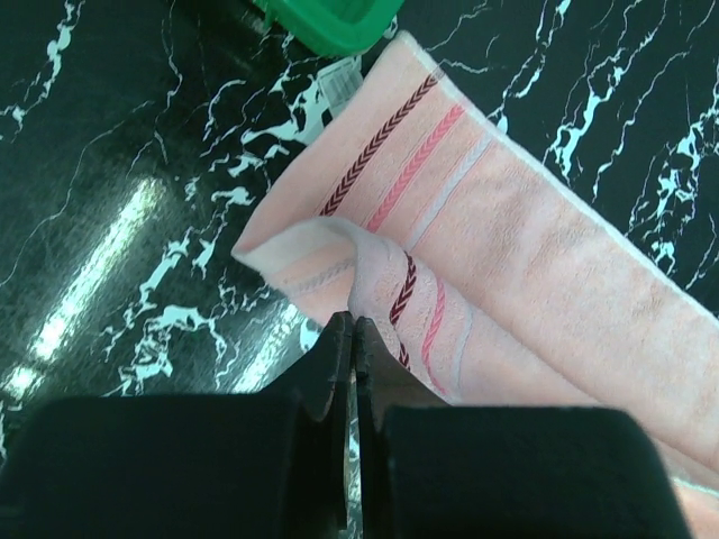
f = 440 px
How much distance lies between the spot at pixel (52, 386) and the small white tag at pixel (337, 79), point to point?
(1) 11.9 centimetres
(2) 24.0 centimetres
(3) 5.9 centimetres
(2)

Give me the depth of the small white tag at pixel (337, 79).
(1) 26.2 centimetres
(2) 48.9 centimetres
(1)

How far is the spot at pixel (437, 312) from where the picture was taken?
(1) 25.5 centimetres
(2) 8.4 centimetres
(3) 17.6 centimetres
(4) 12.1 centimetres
(1)

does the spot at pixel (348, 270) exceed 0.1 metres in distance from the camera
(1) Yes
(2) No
(1)

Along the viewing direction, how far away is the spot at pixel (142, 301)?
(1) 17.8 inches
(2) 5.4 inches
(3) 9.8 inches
(3)

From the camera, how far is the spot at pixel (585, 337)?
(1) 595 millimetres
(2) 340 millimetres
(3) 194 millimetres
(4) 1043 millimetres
(2)

